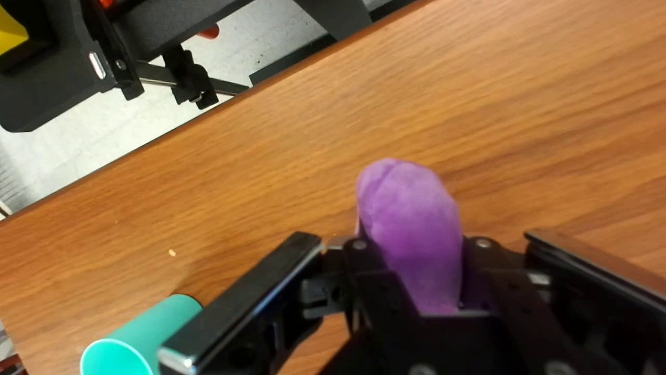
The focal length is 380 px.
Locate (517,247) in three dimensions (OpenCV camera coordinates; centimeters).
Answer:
(10.6, 3.4, 22.2)

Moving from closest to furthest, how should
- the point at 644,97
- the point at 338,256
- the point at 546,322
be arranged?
the point at 546,322 < the point at 338,256 < the point at 644,97

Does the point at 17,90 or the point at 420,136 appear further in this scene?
the point at 17,90

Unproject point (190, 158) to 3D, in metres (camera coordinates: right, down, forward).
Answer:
(-0.098, -0.021, 0.258)

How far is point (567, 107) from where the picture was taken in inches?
7.97

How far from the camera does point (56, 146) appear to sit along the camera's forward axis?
123.9 cm

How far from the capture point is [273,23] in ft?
3.295

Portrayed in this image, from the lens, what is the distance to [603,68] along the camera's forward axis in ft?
0.641

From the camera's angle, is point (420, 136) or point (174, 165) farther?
point (174, 165)

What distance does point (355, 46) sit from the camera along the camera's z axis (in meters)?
0.219

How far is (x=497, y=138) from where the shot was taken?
213mm

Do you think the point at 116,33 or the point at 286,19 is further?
the point at 286,19

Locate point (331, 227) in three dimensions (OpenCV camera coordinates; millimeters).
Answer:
(-3, 25, 246)

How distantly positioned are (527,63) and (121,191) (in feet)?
0.900

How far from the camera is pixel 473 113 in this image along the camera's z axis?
0.213 meters

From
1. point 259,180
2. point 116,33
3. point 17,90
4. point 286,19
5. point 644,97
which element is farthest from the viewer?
point 286,19

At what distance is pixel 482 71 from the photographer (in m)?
0.208

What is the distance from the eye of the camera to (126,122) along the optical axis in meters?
1.163

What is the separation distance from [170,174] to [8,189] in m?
1.464

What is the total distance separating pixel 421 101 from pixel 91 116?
127.3cm

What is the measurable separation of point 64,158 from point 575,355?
1494 mm

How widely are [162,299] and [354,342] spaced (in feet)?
0.803

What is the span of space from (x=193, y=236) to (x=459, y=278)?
0.211m
